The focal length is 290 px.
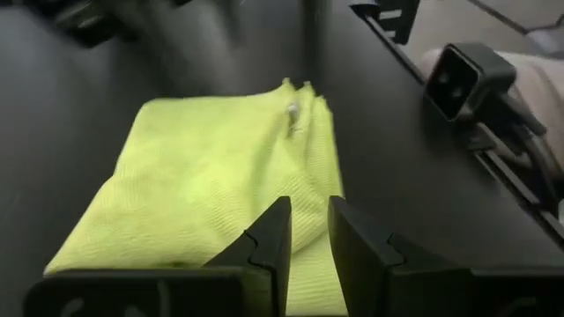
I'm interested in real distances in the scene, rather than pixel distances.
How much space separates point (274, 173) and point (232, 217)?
41mm

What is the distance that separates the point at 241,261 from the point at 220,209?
0.115 metres

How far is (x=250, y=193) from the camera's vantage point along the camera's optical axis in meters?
0.177

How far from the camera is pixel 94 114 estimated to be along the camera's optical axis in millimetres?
255

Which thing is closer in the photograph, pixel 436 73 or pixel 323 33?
pixel 436 73

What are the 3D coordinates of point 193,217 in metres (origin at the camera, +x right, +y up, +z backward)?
(-0.054, -0.034, -0.171)

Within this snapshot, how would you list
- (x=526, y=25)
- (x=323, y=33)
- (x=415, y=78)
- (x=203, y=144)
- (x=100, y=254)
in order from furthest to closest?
(x=526, y=25) → (x=323, y=33) → (x=415, y=78) → (x=203, y=144) → (x=100, y=254)

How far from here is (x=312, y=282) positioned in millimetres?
148

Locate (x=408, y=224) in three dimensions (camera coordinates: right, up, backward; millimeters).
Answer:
(75, -38, -171)

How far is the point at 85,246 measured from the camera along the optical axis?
0.503 ft

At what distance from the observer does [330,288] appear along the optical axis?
146mm

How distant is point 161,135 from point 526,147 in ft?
0.840

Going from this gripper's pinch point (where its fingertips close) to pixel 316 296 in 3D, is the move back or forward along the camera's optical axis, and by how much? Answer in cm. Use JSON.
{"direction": "forward", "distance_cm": 3.5}

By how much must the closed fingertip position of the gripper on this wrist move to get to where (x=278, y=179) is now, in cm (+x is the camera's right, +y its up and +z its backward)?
(-1.4, 0.8, -7.5)

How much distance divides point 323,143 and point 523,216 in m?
0.131

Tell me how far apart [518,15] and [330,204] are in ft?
8.479

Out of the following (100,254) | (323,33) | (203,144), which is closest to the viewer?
(100,254)

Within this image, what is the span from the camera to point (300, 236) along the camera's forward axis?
6.14 inches

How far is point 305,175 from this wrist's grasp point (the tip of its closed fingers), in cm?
7.4

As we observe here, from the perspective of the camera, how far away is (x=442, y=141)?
0.211 m

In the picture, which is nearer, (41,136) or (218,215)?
(218,215)

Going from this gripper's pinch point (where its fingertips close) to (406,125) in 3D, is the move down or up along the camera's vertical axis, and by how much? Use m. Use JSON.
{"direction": "up", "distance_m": 0.048}

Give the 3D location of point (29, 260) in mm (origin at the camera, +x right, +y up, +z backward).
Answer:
(-152, -59, -169)

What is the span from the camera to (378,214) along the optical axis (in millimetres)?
176

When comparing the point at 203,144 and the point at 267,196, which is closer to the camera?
the point at 267,196

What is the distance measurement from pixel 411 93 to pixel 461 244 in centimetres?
13.8

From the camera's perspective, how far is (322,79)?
0.270m
